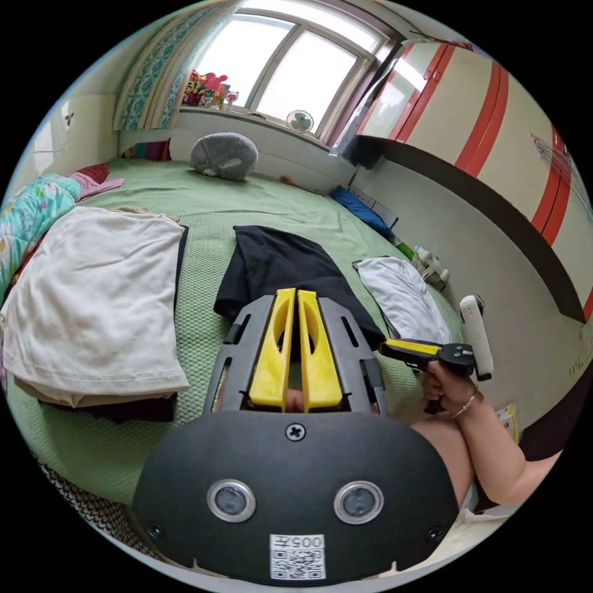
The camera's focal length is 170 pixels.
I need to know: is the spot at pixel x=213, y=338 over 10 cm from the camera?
Yep.
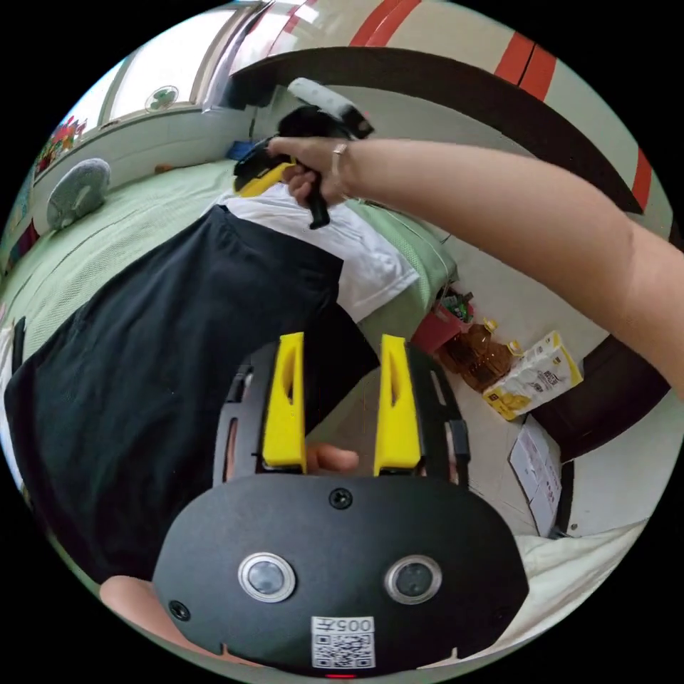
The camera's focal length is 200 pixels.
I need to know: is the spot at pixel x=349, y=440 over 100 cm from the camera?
Nope.
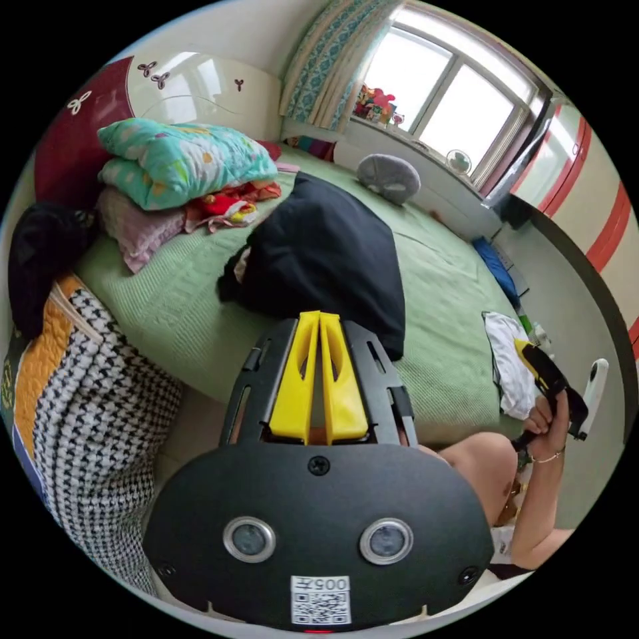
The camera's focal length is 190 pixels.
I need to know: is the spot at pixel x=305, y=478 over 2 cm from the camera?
Yep.
